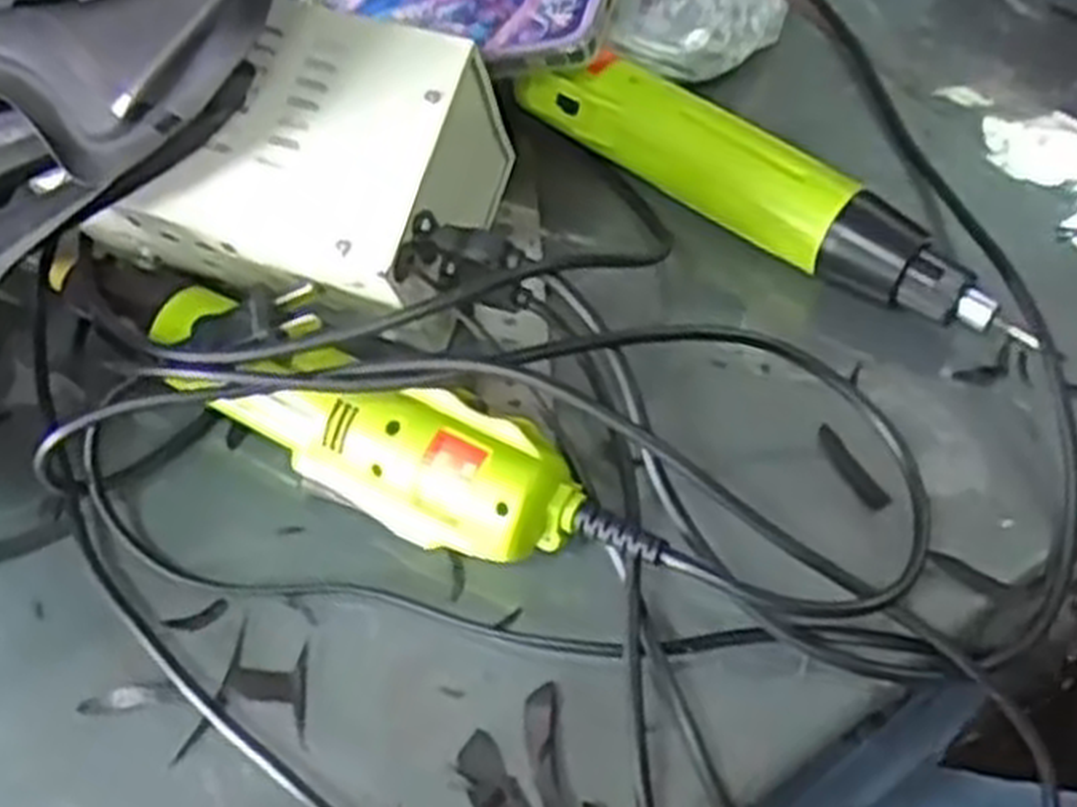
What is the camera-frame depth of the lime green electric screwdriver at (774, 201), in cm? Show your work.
Edges: (537, 69), (1038, 347)
Physical size across the line of sight ~ 23.1 cm
Size in pixels = sqrt((1038 - 537)**2 + (347 - 69)**2) = 573 px
Focal length ~ 1190 px
Distance = focal length * physical size / size in pixels = 1190 * 23.1 / 573 = 48.0 cm
